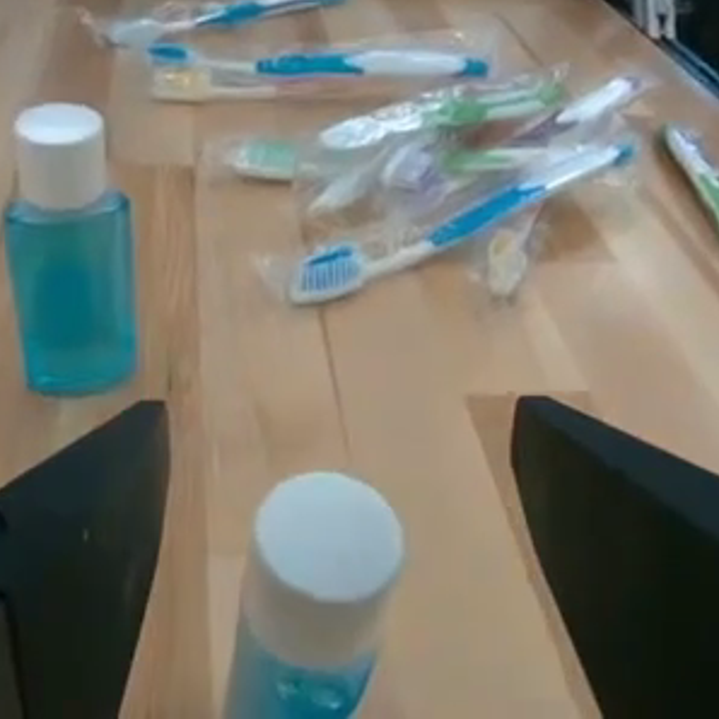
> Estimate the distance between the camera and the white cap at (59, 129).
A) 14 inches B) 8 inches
B
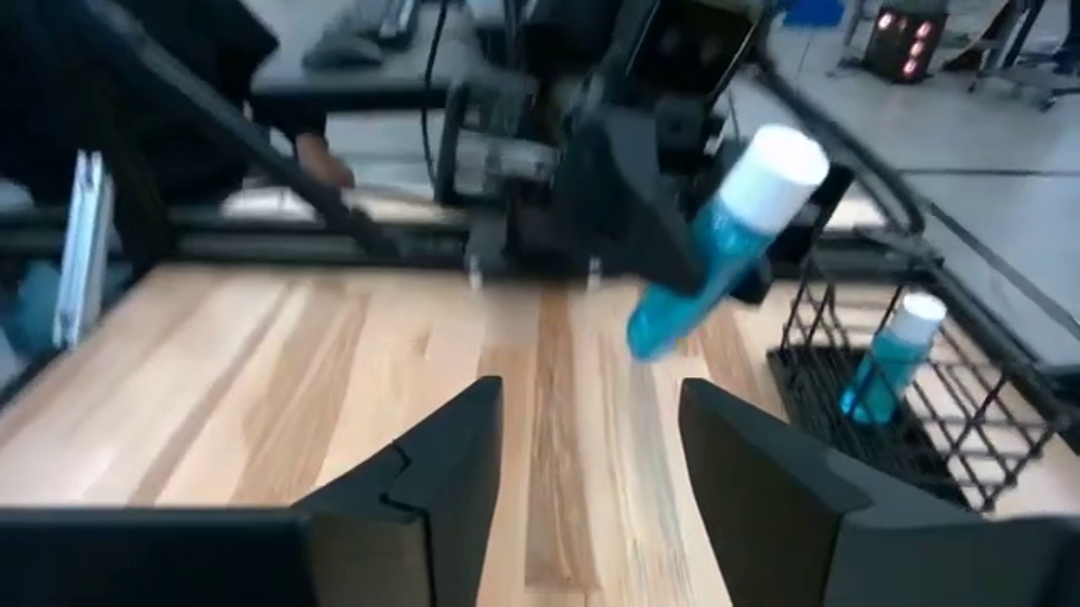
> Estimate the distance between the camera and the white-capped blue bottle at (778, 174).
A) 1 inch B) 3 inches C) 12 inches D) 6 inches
D
